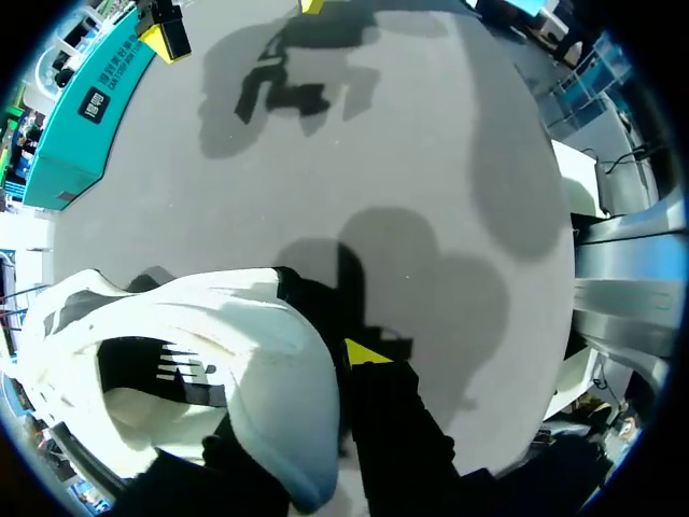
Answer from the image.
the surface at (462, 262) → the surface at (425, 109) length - 13.8 centimetres.
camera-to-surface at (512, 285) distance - 15.1 centimetres.
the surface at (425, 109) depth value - 16.2 centimetres.
